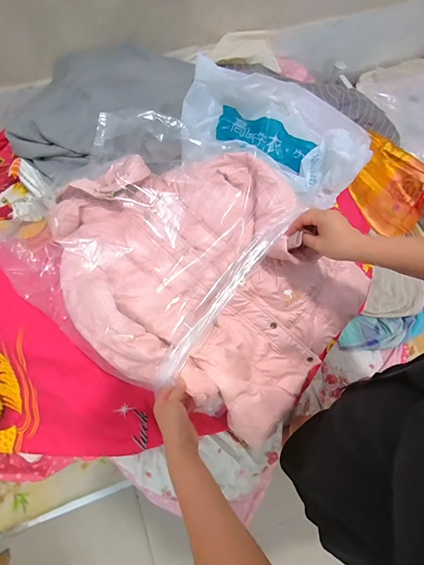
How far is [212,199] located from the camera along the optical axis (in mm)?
655

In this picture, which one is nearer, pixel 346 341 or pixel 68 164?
pixel 68 164

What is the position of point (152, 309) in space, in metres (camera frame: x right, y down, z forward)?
(-0.120, 0.055, 0.619)

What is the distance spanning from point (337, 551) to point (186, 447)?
258mm

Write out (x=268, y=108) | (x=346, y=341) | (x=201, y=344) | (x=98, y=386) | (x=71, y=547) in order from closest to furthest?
(x=201, y=344), (x=98, y=386), (x=268, y=108), (x=346, y=341), (x=71, y=547)

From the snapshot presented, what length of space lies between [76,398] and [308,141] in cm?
85.3

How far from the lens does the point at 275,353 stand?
2.262ft

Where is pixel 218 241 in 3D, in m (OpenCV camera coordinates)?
(0.014, -0.090, 0.670)

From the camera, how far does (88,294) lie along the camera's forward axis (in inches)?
22.37

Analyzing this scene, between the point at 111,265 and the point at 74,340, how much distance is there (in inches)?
6.63

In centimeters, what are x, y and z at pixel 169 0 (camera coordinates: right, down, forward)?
(-14.6, -95.8, 103.5)

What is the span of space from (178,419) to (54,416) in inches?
14.38

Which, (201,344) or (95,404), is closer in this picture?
(201,344)

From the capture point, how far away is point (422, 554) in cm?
19.1

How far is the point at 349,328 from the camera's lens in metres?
1.00

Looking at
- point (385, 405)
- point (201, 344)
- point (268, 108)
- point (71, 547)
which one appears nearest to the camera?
point (385, 405)

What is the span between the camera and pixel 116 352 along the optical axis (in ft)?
1.84

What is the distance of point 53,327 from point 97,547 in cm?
127.6

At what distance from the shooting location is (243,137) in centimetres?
75.7

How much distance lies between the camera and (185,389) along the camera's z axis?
0.53 metres

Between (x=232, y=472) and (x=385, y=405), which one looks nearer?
(x=385, y=405)

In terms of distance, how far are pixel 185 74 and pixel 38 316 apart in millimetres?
718

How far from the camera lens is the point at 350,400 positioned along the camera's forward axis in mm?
491
